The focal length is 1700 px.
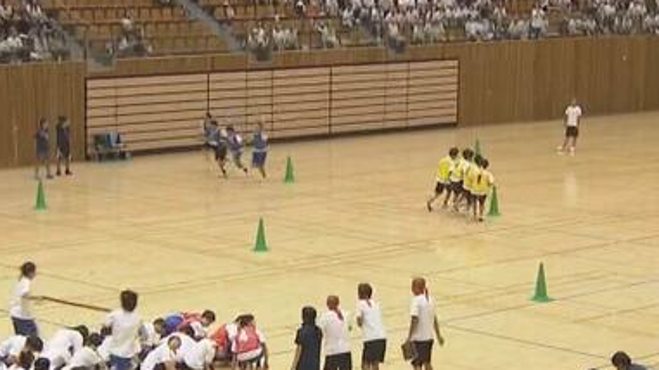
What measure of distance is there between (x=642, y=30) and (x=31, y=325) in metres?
44.2

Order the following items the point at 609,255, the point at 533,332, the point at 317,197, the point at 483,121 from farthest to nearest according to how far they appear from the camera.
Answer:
1. the point at 483,121
2. the point at 317,197
3. the point at 609,255
4. the point at 533,332

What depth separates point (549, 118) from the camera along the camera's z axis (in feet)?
196

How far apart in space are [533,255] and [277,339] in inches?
342

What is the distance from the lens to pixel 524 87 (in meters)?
59.0

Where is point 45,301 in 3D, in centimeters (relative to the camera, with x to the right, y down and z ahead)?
(-456, 187, 2718)

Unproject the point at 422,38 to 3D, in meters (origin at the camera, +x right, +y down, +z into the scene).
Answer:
(3.08, -4.81, 56.26)

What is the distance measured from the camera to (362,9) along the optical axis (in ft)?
184

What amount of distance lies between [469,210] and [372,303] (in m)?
16.0

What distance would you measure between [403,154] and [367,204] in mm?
10592

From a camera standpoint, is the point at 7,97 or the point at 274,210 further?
the point at 7,97

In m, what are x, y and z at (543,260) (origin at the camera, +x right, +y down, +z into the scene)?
(4.02, 1.41, 31.71)

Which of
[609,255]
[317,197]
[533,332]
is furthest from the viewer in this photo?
[317,197]

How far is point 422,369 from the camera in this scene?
22.5 metres

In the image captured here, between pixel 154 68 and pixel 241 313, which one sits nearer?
pixel 241 313

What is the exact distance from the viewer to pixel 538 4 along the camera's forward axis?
203ft

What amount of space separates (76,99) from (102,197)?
7.94m

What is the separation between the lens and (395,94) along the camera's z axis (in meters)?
55.5

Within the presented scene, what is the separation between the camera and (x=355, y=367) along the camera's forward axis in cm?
2372

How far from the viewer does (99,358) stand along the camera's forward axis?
21493 millimetres

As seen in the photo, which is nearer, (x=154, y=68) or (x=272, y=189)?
(x=272, y=189)

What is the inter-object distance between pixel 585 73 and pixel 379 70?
32.0 feet

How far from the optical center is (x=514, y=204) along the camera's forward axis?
38.7 meters
